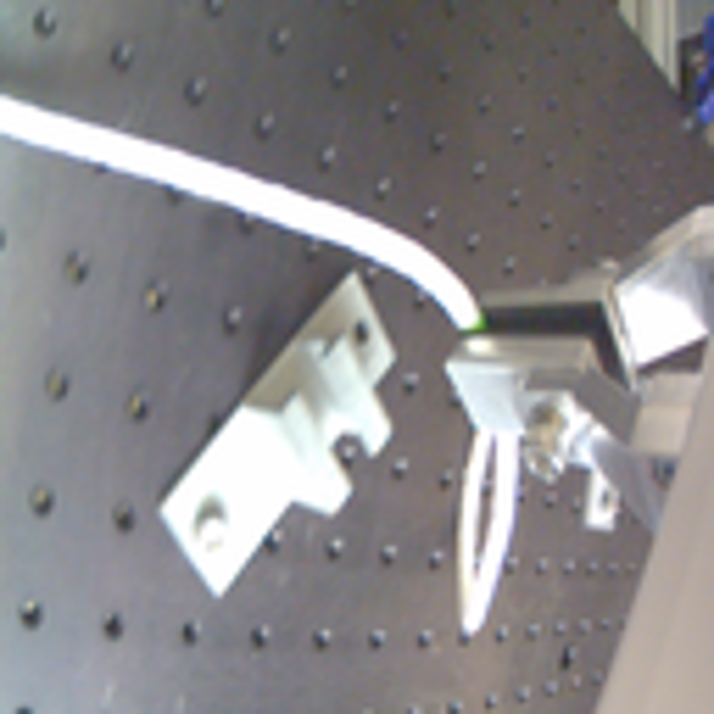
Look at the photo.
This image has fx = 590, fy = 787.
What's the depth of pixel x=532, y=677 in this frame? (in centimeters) around 26.9 centimeters
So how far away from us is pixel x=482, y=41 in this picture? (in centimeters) around 24.8 centimeters
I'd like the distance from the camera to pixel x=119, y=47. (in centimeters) around 15.8 centimeters
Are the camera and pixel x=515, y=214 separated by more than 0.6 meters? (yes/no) no
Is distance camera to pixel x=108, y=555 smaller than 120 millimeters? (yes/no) no
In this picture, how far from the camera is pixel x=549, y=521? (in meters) around 0.274 meters
